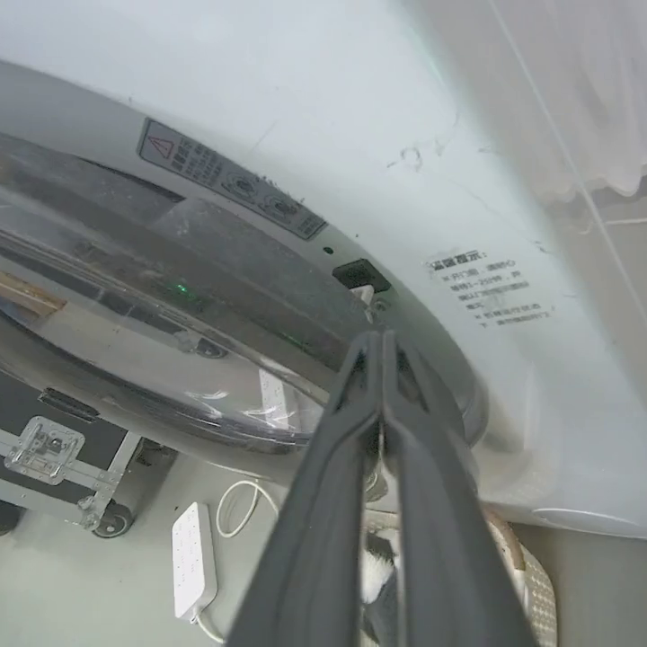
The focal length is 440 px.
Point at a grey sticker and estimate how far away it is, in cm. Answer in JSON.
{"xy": [172, 151], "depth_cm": 17.2}
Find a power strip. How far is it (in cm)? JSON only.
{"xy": [196, 582], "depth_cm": 87.8}
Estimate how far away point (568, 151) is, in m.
0.150
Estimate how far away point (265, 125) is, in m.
0.129
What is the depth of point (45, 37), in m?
0.122
